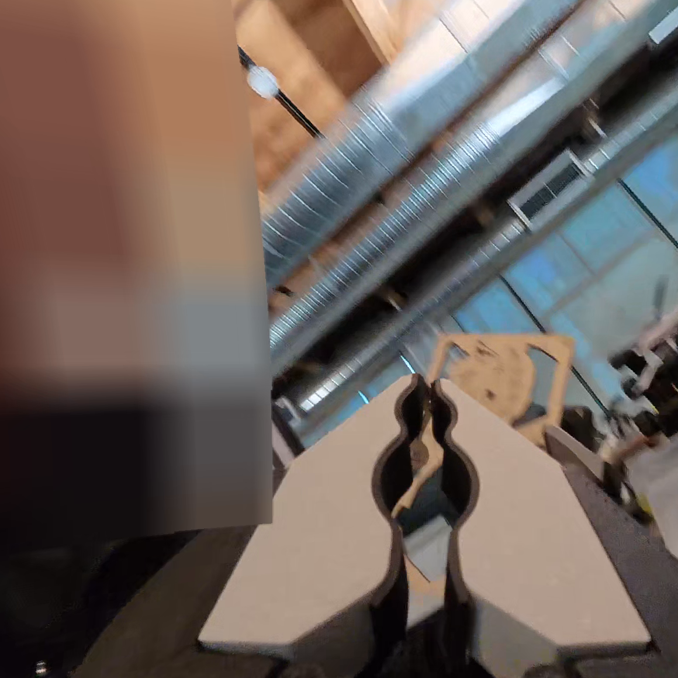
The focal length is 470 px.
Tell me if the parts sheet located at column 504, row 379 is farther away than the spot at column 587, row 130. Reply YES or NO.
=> NO
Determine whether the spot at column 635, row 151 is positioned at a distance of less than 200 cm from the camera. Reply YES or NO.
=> NO
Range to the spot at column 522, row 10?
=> 270.2 cm from the camera.
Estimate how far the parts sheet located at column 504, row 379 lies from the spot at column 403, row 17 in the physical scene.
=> Straight line: 345.7 cm.
